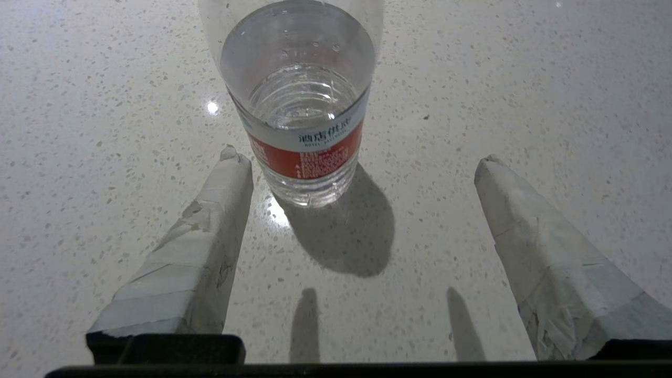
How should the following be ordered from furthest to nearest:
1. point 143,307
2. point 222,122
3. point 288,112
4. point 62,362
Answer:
point 222,122 > point 62,362 > point 288,112 > point 143,307

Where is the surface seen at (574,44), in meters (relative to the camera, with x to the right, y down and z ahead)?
(0.207, -0.127, 0.293)

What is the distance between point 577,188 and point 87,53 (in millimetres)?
402

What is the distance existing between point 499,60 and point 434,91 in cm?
6.8

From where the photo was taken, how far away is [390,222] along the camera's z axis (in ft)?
0.772

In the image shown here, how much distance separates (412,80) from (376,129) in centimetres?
5.5

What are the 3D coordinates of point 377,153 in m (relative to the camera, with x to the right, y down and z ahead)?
(0.030, -0.027, 0.252)

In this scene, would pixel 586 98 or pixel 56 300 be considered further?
pixel 586 98

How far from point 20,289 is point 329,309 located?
19.9 cm

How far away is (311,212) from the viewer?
23.6 centimetres

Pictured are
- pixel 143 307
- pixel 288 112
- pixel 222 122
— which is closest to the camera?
pixel 143 307

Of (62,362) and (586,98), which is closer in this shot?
(62,362)

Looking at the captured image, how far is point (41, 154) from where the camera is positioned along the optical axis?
0.246m

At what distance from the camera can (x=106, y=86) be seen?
26.7cm

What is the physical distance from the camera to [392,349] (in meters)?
0.209

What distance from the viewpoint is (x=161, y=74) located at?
0.271m

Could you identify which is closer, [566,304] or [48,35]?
[566,304]

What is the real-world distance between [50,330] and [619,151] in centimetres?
41.8

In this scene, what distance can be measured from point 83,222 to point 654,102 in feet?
1.473

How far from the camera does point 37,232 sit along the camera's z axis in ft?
0.746

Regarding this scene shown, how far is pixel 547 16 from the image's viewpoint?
0.995 feet

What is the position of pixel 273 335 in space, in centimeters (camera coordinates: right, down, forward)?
(-4.0, 9.1, 20.9)

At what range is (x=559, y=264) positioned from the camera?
0.078 metres
